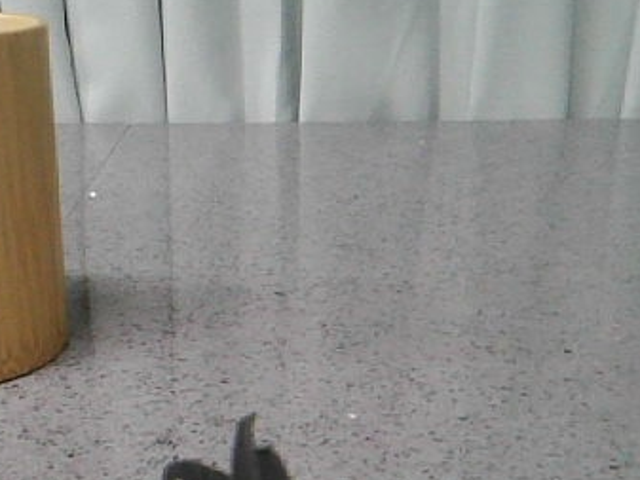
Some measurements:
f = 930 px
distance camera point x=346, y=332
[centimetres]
Roughly 39.5 cm
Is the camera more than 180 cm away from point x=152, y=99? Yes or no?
No
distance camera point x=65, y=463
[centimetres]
Roughly 29.5 cm
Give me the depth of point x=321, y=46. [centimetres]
Roughly 74.7 cm
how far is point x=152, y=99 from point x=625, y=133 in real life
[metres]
Roughly 0.365 m
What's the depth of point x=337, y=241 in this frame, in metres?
Roughly 0.501 m
